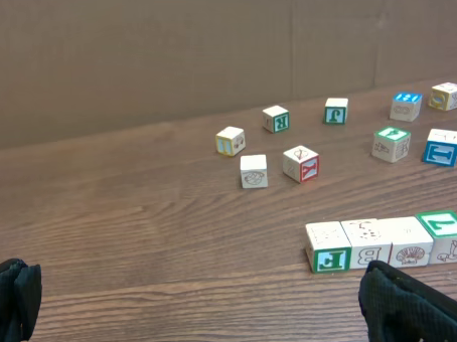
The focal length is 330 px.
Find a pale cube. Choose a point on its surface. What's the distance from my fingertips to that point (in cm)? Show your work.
Where the fingertips would meet: pixel (183, 278), depth ≈ 9.5 cm
Pale cube: pixel (252, 162), depth ≈ 39.3 cm
Forward = object depth - fingertip depth = 39.3 - 9.5 = 29.8 cm
Right of the fingertips ≈ 7.9 cm
Down from the fingertips ≈ -3.4 cm
Total distance = √(forward² + right² + down²) = √(29.8² + 7.9² + (-3.4)²) = 31.0 cm
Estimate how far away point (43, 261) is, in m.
0.354
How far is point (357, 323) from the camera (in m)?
0.237
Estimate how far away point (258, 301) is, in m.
0.267
